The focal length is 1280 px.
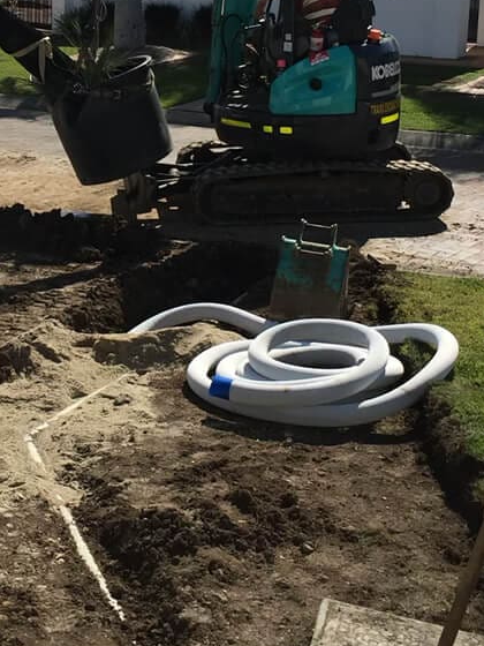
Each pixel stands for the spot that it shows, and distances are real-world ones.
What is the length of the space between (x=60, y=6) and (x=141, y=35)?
2.71m

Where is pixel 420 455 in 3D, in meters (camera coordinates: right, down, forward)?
(0.92, 0.68, 6.91)

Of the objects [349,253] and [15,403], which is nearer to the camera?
[15,403]

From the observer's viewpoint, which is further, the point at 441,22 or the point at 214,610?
the point at 441,22

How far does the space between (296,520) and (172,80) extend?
15066 millimetres

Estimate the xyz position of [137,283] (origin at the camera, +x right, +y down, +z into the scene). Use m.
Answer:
(-0.78, -0.30, 9.58)

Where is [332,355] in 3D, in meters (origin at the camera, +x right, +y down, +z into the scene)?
(0.52, 0.19, 7.63)

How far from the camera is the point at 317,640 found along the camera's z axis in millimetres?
4984

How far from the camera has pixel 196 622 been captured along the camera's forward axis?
17.1 feet

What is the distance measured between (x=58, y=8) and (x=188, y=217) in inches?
615

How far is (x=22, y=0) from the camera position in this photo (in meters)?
29.3

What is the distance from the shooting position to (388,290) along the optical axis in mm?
9444

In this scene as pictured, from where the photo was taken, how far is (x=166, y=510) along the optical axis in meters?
5.94

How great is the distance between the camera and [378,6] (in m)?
22.1

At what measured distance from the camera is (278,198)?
11.1 meters

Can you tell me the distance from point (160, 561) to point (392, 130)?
21.1 ft

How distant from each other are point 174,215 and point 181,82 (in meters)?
9.43

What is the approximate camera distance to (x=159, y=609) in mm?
5334

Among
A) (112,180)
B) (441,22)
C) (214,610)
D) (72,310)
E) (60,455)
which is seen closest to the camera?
(214,610)

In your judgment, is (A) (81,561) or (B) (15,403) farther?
(B) (15,403)

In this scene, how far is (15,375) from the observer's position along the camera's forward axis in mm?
7630

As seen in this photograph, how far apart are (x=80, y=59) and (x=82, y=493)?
528 cm

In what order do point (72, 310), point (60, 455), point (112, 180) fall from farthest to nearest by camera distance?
point (112, 180), point (72, 310), point (60, 455)
